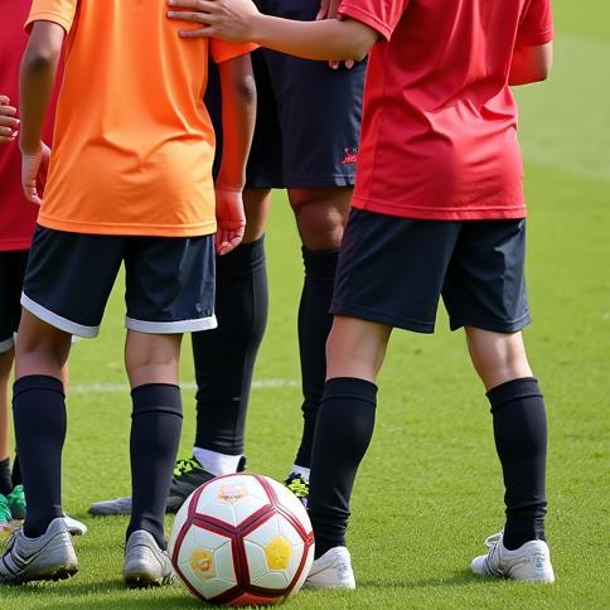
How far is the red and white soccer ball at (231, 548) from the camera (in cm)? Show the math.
Edges: (169, 540), (313, 540)
Real size ≈ 28.2 cm
Size in pixels = 313 - 169 = 144 px
Focal length ≈ 4080 px
Depth = focal length * real size / size in pixels = 4080 * 28.2 / 144 = 799.0 cm
